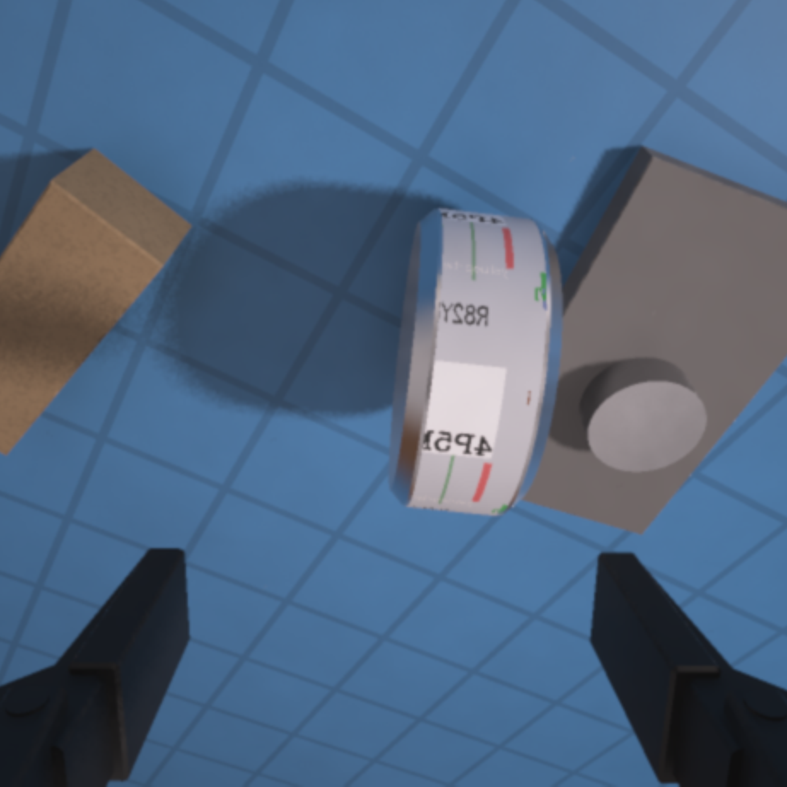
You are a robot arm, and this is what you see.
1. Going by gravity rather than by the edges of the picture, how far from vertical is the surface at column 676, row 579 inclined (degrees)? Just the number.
90
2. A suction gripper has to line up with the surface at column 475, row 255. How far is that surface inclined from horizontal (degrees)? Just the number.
70
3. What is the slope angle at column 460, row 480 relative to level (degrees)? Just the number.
11
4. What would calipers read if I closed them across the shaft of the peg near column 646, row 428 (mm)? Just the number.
39
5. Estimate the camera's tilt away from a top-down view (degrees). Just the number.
35
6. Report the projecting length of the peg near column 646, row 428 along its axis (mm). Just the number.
14
